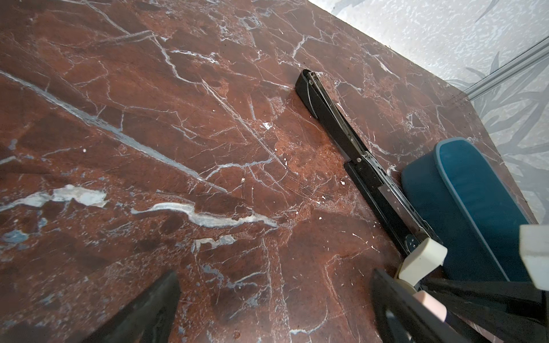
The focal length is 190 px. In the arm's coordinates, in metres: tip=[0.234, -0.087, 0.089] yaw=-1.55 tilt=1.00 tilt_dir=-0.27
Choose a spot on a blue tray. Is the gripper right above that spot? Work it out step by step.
Blue tray: at (489, 219)
Where the gripper would land: (231, 279)
Error right in the picture ≈ 0.423 m
Error up in the picture ≈ 0.078 m
Picture right, in the arm's axes = (cos(yaw), sin(yaw)) = (cos(-1.55), sin(-1.55)) = (0.021, -1.000)
Picture up, in the arm's axes = (-sin(yaw), cos(yaw)) = (1.000, 0.021)
Move = error right · picture right + error up · picture up = 0.423 · (0.021, -1.000) + 0.078 · (1.000, 0.021) = (0.087, -0.421) m
New position = tip + move = (0.234, -0.087) + (0.087, -0.421) = (0.321, -0.508) m
Distance to move = √(0.087² + (-0.421)²) = 0.430 m
Lined up (within 0.02 m)? 0.430 ≥ 0.02, so no
